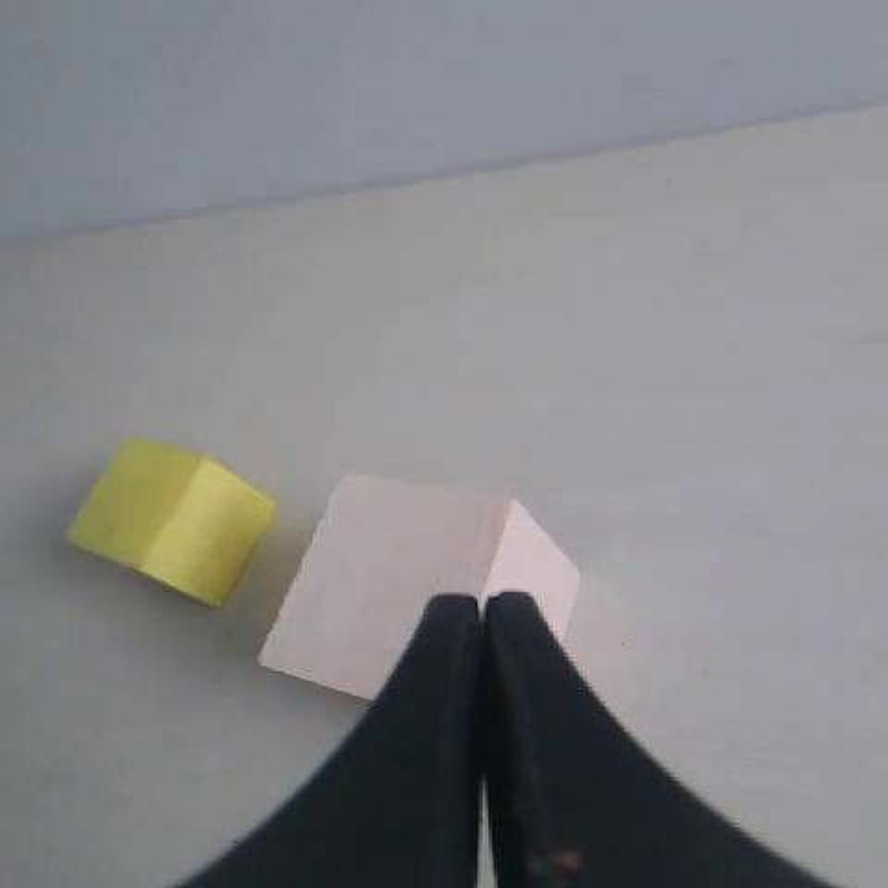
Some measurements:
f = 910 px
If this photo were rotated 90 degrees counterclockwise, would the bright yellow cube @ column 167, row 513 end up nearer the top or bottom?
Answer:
bottom
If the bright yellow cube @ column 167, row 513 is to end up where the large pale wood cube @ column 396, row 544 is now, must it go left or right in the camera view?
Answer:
right
